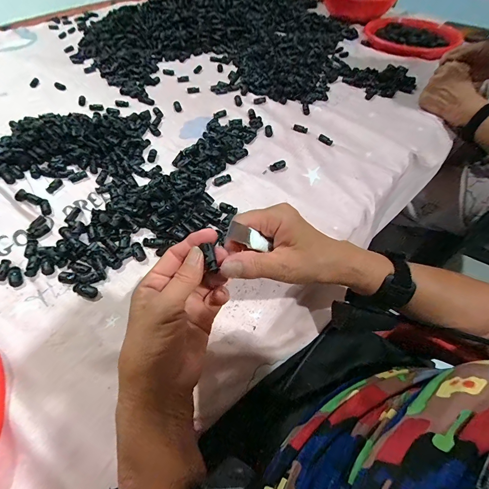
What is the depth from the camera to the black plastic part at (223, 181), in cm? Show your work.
Opposite edges: (212, 184), (230, 176)
Actual span across the line of sight ~ 3.2 cm
Apparent span = sqrt((230 - 212)**2 + (184 - 176)**2) = 20 px
Focal length ~ 290 px
Distance from the camera = focal length * actual span / apparent span = 290 * 3.2 / 20 = 46.4 cm
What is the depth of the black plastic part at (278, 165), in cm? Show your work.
Opposite edges: (269, 169), (286, 163)
Actual span across the line of sight ~ 3.1 cm
Apparent span = sqrt((286 - 269)**2 + (169 - 163)**2) = 18 px
Distance from the camera = focal length * actual span / apparent span = 290 * 3.1 / 18 = 49.9 cm
